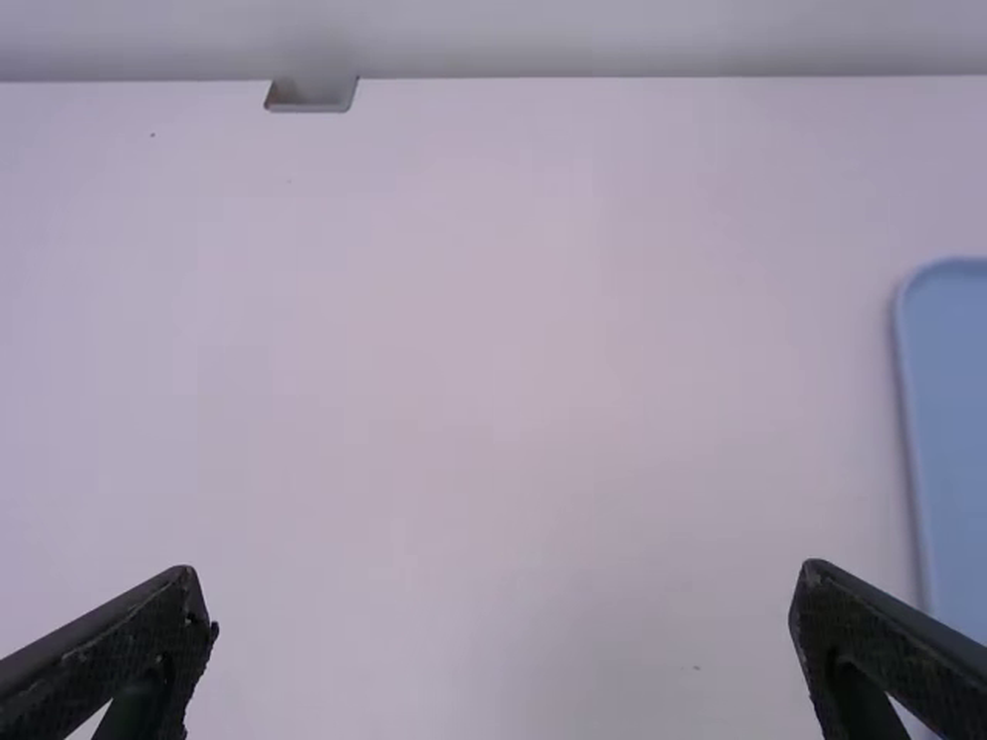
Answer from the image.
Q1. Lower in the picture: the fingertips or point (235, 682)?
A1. point (235, 682)

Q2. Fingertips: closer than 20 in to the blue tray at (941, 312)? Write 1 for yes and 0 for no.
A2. 1

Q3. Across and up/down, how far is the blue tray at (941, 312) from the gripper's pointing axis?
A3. 8.8 in right / 1.2 in down

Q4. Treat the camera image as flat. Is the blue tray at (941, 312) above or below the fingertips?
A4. above

